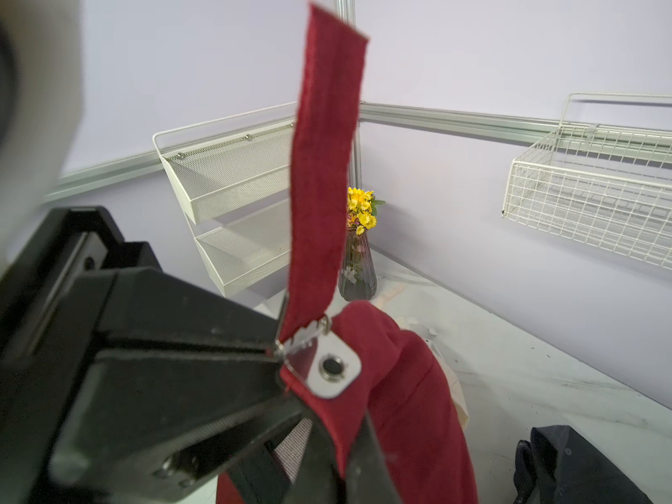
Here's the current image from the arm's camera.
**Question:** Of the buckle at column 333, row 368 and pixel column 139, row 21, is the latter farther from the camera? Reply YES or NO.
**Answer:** YES

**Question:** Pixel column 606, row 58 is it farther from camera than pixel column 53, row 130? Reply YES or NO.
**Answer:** YES

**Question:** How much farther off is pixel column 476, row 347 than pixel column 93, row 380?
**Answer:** About 53.5 cm

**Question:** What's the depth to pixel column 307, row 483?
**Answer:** About 6.1 cm

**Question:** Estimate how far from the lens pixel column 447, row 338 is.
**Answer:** About 62.2 cm

